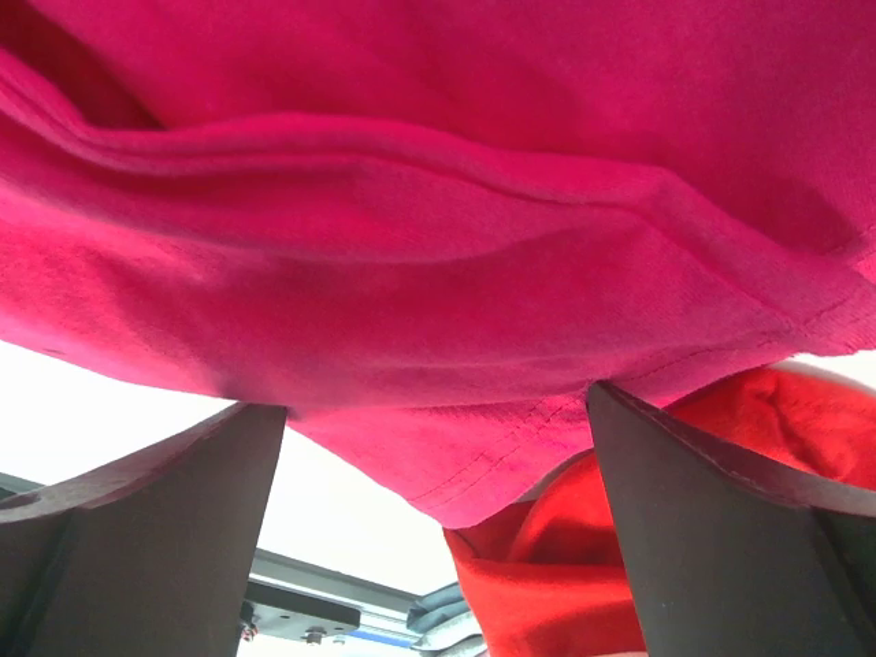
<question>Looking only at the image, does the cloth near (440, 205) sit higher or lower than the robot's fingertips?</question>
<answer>Higher</answer>
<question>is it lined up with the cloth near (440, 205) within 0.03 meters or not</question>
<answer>No</answer>
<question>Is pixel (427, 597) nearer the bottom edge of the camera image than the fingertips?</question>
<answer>Yes</answer>
